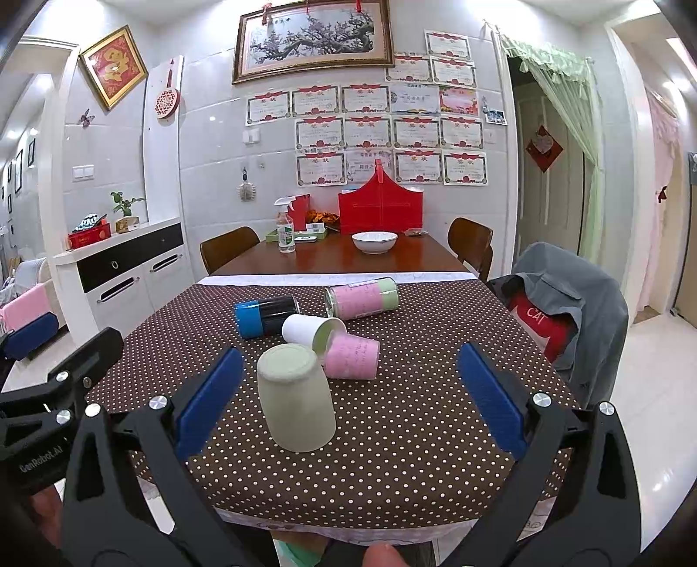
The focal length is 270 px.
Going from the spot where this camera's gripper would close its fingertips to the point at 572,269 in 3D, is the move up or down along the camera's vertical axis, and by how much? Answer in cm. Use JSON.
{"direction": "up", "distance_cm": 3.6}

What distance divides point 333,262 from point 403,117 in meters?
0.98

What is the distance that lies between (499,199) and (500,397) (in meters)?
1.65

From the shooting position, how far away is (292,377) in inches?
8.55

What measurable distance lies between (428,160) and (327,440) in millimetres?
1450

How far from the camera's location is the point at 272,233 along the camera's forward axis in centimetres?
131.6

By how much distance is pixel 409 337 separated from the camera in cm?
44.8

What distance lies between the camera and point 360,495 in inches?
7.27

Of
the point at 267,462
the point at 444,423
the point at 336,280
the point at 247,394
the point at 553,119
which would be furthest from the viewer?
the point at 553,119

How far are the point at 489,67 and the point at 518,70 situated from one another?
0.776 ft

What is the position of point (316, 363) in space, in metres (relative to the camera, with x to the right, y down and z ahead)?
(-0.032, 0.088, 0.239)

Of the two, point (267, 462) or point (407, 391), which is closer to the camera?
point (267, 462)

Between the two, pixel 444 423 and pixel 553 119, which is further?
pixel 553 119

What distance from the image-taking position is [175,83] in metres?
1.21

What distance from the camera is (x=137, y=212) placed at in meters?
1.37

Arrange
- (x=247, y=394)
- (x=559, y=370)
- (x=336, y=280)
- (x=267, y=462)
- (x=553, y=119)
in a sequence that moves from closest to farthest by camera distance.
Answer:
(x=267, y=462)
(x=247, y=394)
(x=559, y=370)
(x=336, y=280)
(x=553, y=119)

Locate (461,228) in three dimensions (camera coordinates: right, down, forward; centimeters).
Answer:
(53.2, -19.6, 120.0)

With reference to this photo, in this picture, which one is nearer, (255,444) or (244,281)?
(255,444)

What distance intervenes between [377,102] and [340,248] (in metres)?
0.89

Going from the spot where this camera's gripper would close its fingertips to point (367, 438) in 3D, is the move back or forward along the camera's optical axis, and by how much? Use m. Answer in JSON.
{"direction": "forward", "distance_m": 0.125}

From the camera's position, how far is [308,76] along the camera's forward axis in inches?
48.93

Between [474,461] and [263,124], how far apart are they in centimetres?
167.2

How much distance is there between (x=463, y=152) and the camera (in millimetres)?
1342

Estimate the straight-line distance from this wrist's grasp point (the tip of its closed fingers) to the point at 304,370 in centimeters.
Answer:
11.8

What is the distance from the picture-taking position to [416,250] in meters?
0.99

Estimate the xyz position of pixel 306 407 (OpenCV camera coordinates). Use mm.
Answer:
(-41, 128, 224)

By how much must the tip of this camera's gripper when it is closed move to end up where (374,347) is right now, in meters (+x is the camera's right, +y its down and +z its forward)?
(0.030, 0.065, 0.210)
